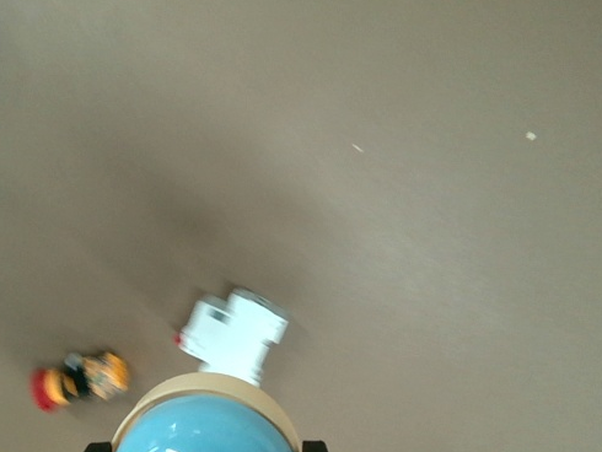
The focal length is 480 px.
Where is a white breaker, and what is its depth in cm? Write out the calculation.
Pixel: (230, 334)
Edges: (192, 315), (267, 350)
Apparent size = sqrt((267 - 192)^2 + (350 - 315)^2) = 83 px
Actual size ≈ 6.5 cm
Depth = focal length * actual size / apparent size = 480 * 6.5 / 83 = 37.6 cm
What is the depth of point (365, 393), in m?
0.404
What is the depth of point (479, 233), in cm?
37.2
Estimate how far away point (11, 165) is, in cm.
41.5
